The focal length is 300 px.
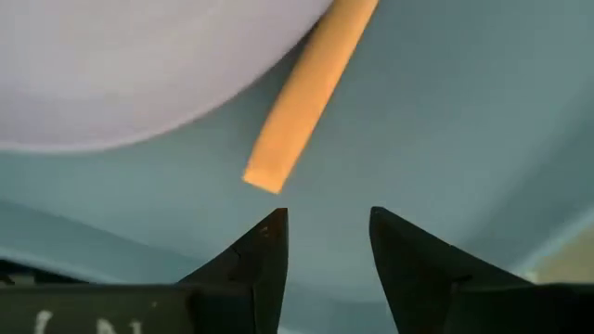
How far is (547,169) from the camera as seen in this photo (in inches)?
5.37

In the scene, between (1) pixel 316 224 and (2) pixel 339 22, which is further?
(1) pixel 316 224

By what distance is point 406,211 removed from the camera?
0.544 ft

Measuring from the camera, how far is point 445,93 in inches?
5.03

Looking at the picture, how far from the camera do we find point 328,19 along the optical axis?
4.08 inches

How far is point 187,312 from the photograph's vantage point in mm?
36

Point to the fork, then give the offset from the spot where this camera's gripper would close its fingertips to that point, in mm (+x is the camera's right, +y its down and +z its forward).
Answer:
[308, 91], offset (-7, -49, 7)

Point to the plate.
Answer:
(139, 64)

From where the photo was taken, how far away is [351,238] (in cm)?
18.0

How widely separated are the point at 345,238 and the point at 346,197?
0.032 m

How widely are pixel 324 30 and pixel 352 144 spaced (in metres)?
0.055

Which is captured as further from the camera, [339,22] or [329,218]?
[329,218]

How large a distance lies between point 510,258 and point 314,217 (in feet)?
0.337

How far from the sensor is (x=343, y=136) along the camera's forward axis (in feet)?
0.466

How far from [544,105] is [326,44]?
10.0cm

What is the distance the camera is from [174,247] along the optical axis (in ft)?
0.577

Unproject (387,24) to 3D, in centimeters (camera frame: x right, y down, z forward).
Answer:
(3.3, -5.5, 11.4)

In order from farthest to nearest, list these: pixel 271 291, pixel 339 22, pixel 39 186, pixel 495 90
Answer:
pixel 39 186
pixel 495 90
pixel 339 22
pixel 271 291

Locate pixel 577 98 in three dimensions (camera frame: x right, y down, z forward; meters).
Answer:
(0.118, -0.030, 0.126)
